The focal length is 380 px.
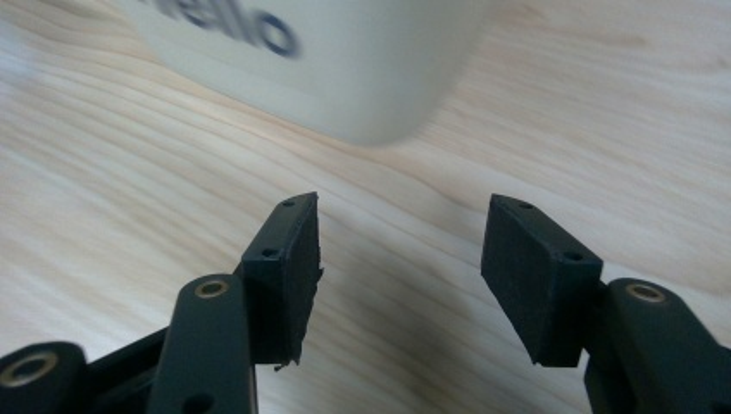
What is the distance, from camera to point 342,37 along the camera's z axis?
0.333ft

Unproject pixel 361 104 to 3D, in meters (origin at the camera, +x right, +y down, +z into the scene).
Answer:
(-0.001, -0.034, 0.124)

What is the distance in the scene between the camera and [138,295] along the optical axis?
0.408 feet

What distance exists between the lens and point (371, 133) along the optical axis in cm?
13.9

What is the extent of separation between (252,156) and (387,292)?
7.5 cm

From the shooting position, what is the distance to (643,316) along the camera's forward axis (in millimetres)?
60

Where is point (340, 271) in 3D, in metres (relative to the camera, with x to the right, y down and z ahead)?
(-0.008, 0.022, 0.126)

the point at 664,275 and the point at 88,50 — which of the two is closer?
the point at 664,275

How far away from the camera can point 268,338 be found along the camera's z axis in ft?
0.241

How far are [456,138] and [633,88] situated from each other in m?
0.081

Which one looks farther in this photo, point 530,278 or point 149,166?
point 149,166

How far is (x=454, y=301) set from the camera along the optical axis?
120mm

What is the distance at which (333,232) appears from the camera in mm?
132

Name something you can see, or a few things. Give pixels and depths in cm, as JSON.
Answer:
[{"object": "white tub", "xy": [328, 59], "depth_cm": 11.0}]

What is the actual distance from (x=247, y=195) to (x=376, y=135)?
5.3cm

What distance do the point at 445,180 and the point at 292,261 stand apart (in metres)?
0.082

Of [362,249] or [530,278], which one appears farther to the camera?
[362,249]

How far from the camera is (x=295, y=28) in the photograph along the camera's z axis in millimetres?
105
